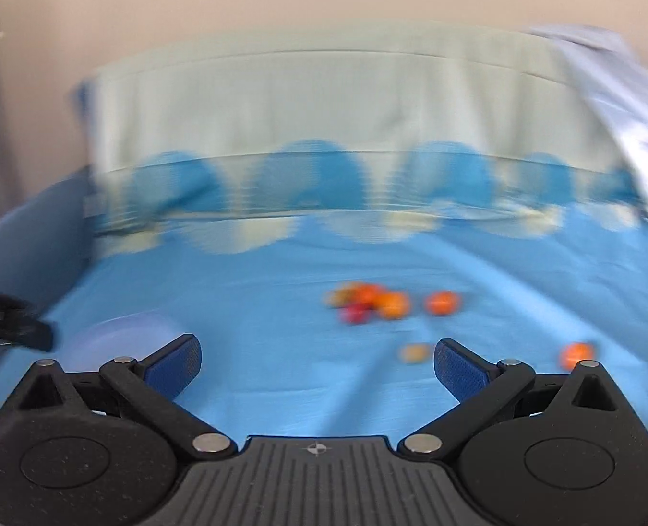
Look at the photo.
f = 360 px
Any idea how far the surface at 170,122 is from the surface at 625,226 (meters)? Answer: 1.052
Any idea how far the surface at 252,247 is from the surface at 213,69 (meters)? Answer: 0.382
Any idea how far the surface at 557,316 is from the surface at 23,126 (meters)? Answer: 1.403
